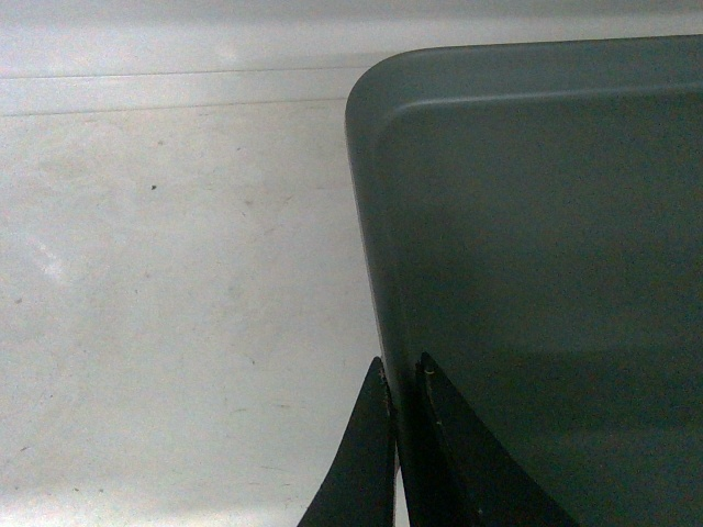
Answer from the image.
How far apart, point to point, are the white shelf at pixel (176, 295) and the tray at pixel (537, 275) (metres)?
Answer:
about 0.158 metres
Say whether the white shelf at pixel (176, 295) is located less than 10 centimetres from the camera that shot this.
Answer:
nope
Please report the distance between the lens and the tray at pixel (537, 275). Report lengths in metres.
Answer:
about 0.118 metres
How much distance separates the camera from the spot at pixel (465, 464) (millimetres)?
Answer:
about 68 millimetres
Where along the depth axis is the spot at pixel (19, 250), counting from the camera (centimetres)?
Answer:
about 21.6 centimetres
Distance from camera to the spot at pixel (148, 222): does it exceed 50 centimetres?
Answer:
nope
